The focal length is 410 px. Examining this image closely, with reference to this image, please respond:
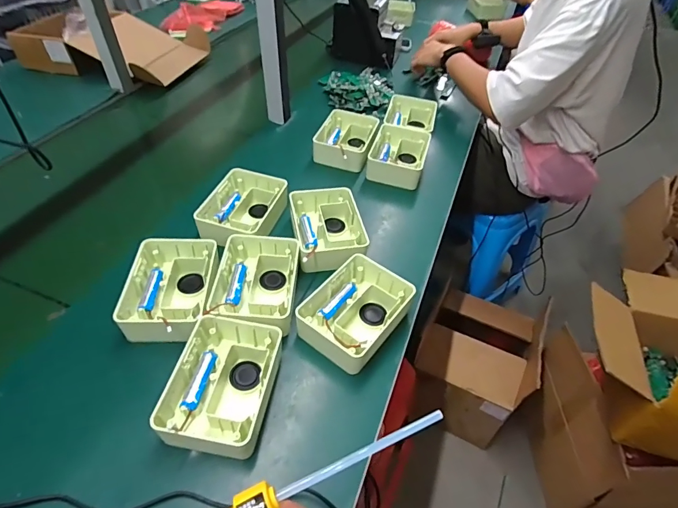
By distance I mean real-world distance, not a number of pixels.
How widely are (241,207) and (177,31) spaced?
926 mm

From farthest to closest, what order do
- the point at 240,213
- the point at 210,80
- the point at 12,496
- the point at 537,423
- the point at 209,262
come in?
the point at 210,80
the point at 537,423
the point at 240,213
the point at 209,262
the point at 12,496

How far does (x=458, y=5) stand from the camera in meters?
1.792

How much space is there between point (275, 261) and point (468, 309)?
737 mm

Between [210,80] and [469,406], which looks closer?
[469,406]

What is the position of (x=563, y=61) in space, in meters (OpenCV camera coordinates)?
(0.435, -0.372, 0.785)

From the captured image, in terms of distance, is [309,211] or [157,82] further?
[157,82]

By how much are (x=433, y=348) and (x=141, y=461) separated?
78.1cm

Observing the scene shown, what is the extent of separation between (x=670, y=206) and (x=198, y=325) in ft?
5.427

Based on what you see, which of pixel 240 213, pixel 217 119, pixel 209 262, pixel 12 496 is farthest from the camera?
pixel 217 119

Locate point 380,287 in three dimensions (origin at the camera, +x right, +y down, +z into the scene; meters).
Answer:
(0.060, 0.047, 0.580)

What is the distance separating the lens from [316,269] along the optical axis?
62.0cm

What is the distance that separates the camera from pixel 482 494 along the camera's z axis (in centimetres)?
106.6

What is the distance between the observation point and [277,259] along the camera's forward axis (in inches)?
23.73

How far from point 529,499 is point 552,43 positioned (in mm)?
1101

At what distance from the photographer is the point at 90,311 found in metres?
0.560

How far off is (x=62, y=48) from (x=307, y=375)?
112.1 cm

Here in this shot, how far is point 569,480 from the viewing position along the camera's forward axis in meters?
0.952

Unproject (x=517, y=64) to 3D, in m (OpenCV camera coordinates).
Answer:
(0.363, -0.387, 0.826)

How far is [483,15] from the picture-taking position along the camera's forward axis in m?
1.559

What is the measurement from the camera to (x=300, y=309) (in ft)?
1.742

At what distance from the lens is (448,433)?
1147mm
